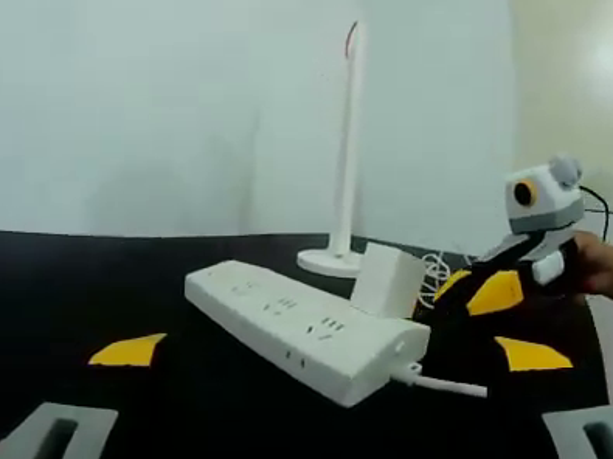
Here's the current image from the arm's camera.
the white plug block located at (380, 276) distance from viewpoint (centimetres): 22.2
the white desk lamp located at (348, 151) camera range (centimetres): 53.8
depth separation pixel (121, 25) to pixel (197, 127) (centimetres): 17.3
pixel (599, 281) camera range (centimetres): 22.5
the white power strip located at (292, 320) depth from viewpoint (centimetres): 21.6
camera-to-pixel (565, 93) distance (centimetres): 56.9
